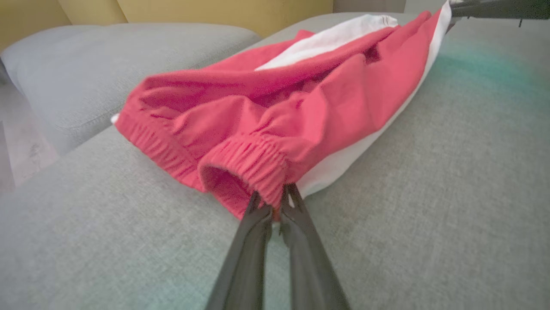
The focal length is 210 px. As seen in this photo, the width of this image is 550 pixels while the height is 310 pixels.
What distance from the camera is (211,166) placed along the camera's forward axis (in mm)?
105

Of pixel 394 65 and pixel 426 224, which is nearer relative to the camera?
pixel 426 224

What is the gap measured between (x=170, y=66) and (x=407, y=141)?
0.482 meters

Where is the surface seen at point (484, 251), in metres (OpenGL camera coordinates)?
(0.108, -0.045, -0.104)

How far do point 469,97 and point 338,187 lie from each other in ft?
0.557

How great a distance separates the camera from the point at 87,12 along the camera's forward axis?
131.9 centimetres

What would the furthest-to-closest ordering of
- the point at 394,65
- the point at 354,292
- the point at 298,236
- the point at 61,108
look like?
the point at 61,108
the point at 394,65
the point at 354,292
the point at 298,236

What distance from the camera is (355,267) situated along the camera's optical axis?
0.103 meters

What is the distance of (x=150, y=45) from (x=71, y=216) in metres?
0.522

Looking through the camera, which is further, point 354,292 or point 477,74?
point 477,74

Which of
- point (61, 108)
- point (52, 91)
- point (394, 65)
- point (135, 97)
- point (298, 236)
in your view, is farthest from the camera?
point (52, 91)

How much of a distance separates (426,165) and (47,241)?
10.24 inches

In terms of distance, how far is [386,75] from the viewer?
0.164m

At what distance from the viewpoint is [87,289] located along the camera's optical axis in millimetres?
106

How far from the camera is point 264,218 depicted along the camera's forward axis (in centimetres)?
8.1

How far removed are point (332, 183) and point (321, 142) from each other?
37mm

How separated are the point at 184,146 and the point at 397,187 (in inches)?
5.27

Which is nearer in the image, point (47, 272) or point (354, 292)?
point (354, 292)

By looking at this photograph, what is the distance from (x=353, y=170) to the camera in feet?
0.460

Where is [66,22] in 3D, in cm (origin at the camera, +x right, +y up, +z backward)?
(-176.4, 120.4, -165.1)

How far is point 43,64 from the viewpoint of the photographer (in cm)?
62.0

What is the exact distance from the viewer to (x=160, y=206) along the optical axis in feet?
0.451

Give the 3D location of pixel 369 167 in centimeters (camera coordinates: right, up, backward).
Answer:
(6.3, -0.2, -14.1)
